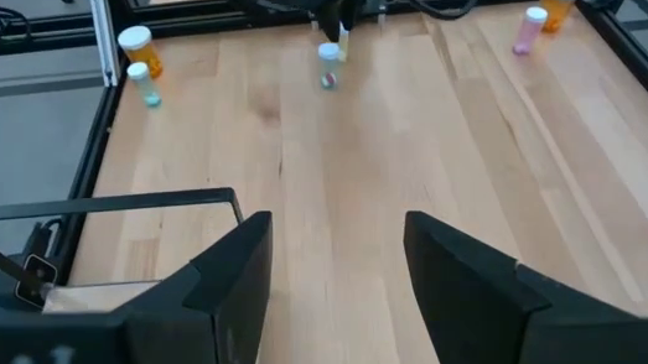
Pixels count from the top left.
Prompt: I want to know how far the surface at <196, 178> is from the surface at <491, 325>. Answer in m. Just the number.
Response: 0.454

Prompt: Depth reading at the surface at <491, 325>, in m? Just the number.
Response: 0.071

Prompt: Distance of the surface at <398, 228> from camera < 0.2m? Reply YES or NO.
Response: NO.

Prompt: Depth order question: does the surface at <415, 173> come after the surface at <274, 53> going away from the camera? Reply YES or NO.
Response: NO.

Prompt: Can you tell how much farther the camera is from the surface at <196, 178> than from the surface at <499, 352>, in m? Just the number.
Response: 0.416

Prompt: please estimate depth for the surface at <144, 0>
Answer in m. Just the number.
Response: 0.721

